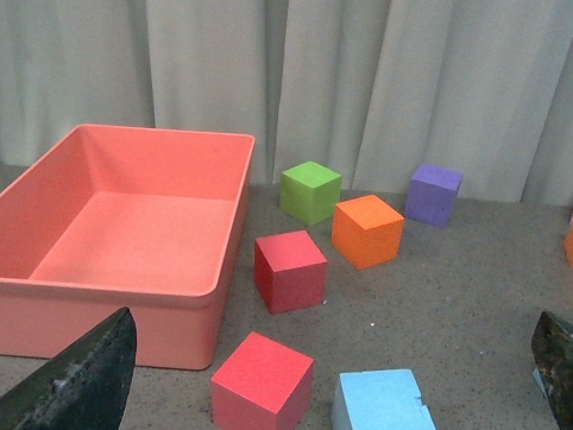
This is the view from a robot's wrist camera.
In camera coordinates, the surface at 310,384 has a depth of 387 mm.
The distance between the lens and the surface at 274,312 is 497 mm.
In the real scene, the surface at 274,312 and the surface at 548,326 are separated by 416 mm, point to point.
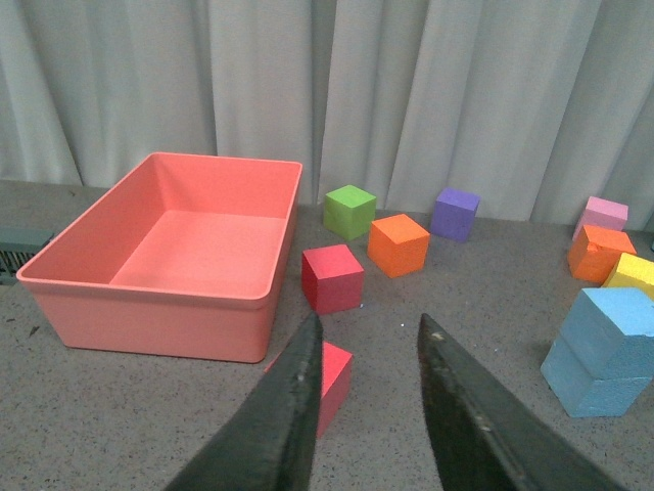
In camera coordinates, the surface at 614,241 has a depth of 567 mm.
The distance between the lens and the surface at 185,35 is 627 mm.
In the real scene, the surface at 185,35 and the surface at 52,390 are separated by 526 mm, point to point.
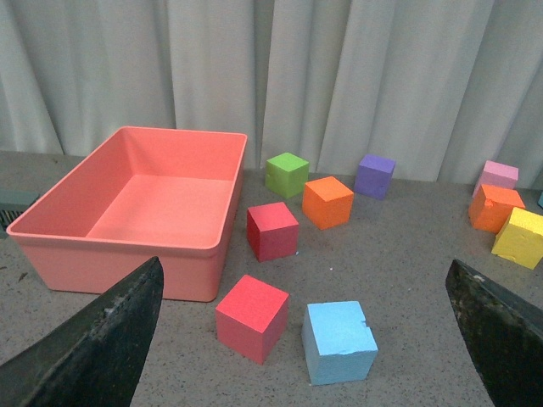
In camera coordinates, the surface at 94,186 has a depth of 546 mm.
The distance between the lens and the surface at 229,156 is 666 mm.
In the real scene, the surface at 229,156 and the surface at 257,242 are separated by 240 mm, point to point.
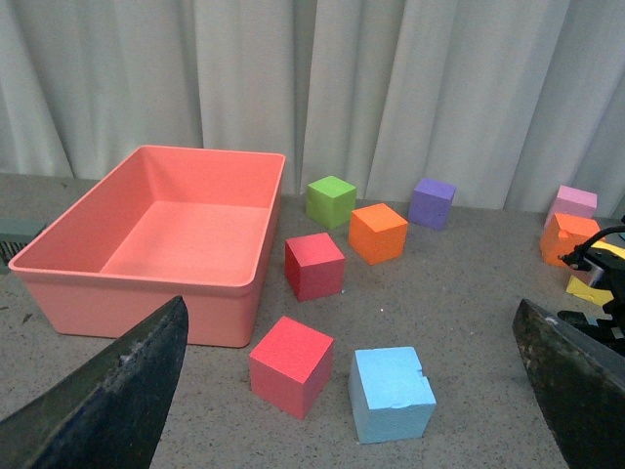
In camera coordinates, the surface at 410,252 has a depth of 612 mm.
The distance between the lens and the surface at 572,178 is 684 mm.
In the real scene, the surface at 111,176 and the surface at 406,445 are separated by 502 mm, point to point.
